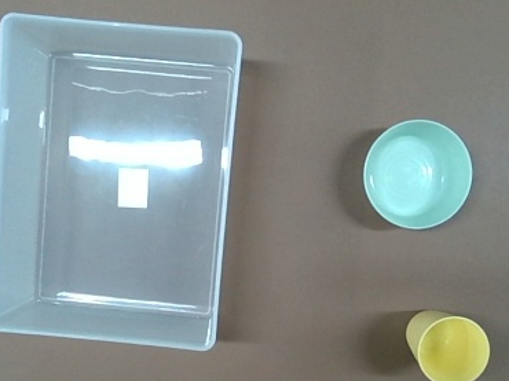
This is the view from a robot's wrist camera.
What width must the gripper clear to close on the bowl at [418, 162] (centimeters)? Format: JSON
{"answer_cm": 11.9}
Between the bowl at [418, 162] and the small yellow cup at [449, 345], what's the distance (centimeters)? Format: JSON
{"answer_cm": 21.3}
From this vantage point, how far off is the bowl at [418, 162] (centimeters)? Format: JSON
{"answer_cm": 62.3}
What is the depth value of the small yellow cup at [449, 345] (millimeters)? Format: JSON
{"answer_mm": 601}
